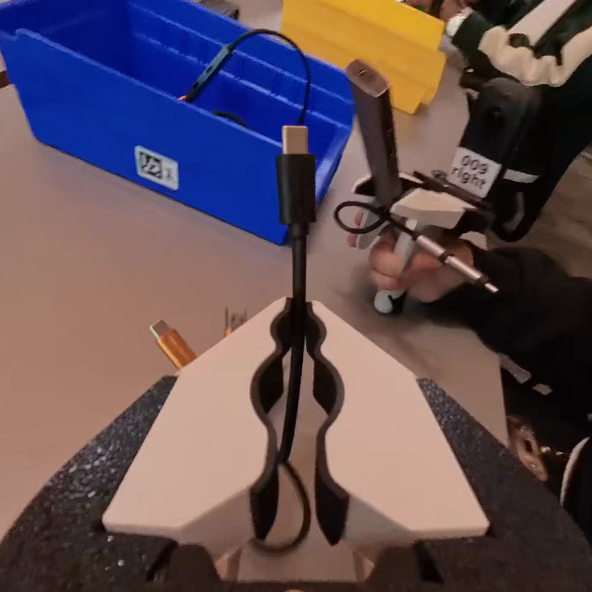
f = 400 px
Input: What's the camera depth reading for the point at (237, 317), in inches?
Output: 13.2
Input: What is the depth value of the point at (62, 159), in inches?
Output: 16.0
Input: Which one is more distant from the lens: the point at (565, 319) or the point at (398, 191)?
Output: point at (565, 319)
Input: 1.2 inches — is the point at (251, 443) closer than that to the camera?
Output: no
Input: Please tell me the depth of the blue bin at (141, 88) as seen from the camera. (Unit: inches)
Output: 13.1
